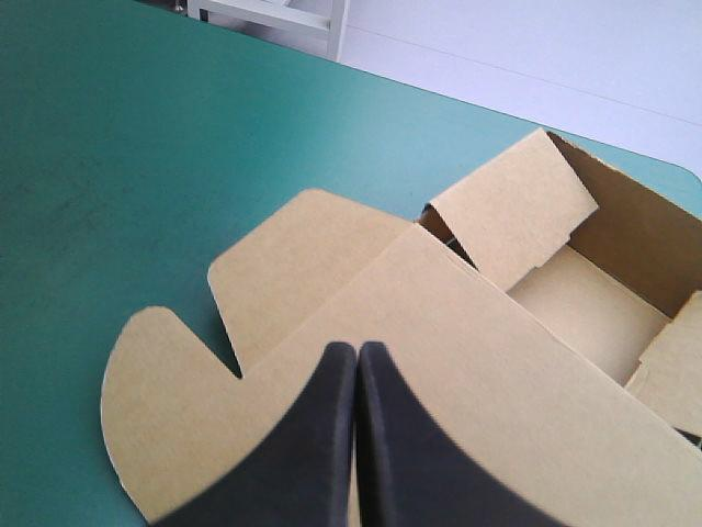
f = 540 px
Q1. tray visible?
A1. yes

Q2. Point to the lid, then give the depth in inches. It may not be in the frame, in which case answer absent.
A2. (439, 331), 15 inches

